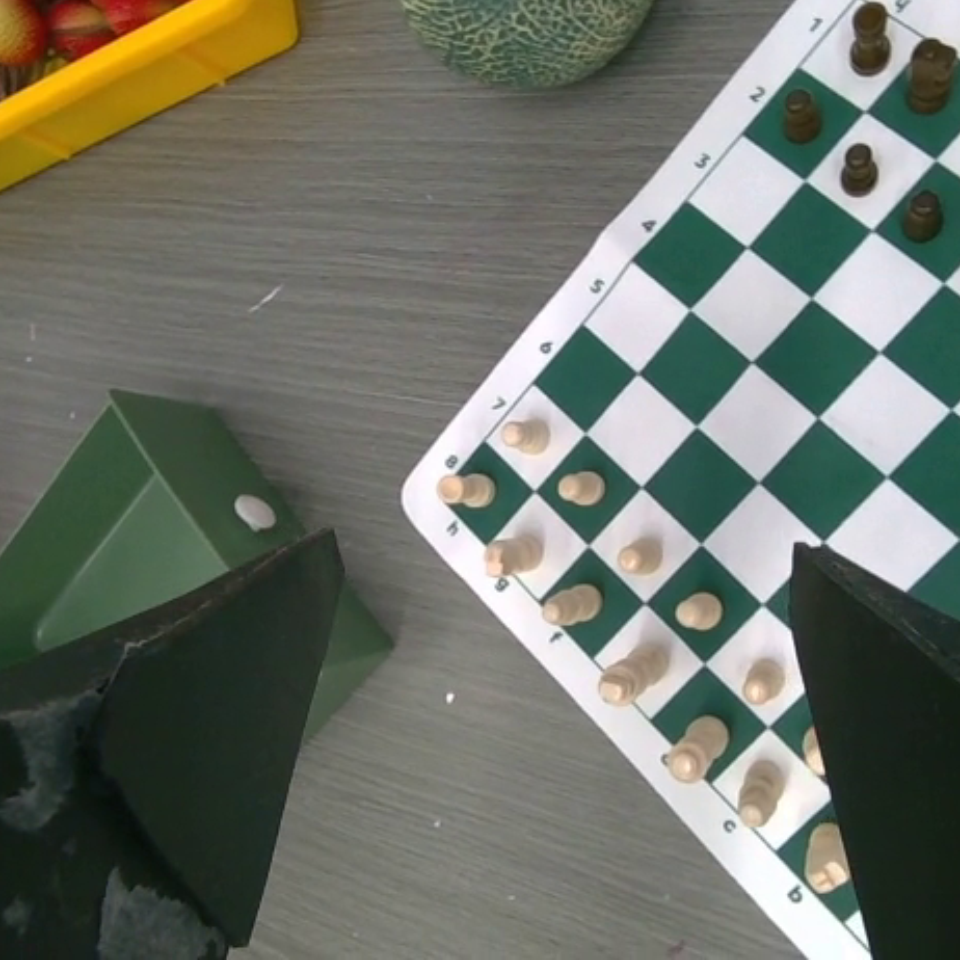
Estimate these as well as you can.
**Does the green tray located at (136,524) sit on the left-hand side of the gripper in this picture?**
Yes.

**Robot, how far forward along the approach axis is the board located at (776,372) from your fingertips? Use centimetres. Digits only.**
17.1

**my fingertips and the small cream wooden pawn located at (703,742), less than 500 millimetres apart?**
Yes.

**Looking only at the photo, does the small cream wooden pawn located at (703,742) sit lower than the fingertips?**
Yes.

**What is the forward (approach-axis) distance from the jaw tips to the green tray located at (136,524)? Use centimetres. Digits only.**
19.2

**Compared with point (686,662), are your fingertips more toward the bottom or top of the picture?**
Top.

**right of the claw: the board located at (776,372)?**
Yes.

